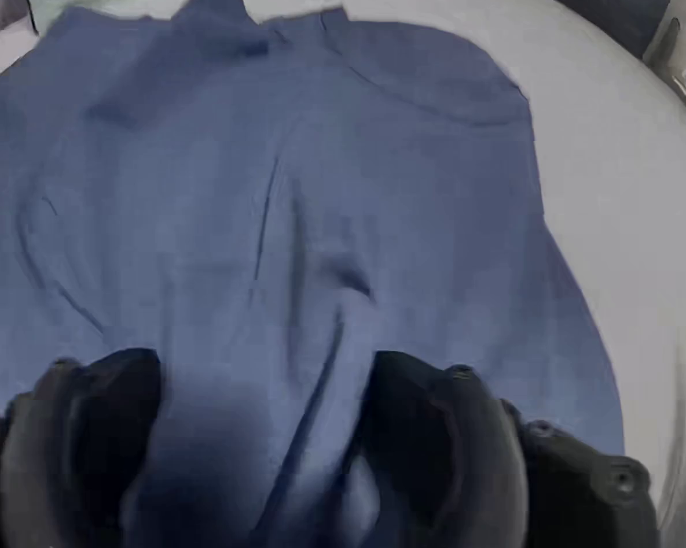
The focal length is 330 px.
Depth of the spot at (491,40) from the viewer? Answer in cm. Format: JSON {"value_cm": 26.5}
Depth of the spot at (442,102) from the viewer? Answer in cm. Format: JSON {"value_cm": 21.6}
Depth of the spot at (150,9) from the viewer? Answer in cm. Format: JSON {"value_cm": 18.8}
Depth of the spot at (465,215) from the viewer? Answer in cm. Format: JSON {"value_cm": 18.5}
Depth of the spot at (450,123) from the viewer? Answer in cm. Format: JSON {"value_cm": 21.1}
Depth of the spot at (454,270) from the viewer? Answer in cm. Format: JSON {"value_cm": 17.2}
